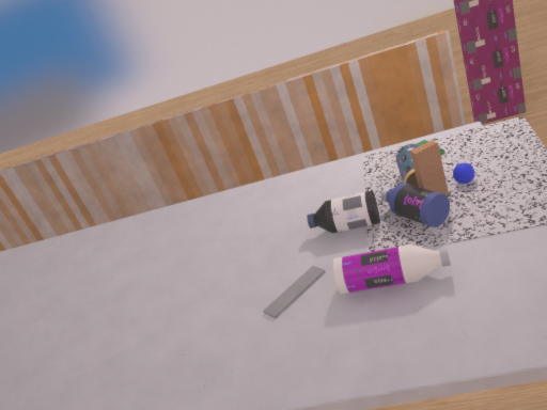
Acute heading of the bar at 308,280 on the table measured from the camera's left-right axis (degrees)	43
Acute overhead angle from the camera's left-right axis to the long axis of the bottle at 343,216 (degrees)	7
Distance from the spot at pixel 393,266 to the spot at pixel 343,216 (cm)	20.5
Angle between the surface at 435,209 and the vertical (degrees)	0
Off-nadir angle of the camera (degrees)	62
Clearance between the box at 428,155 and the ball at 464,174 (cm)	2.7
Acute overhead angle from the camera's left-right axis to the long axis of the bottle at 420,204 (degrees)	55
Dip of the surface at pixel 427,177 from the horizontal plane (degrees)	89
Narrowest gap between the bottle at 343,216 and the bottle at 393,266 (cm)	12.4
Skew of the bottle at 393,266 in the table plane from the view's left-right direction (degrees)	8
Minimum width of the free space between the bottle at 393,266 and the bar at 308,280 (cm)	4.7
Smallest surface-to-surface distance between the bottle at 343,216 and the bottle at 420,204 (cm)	1.1
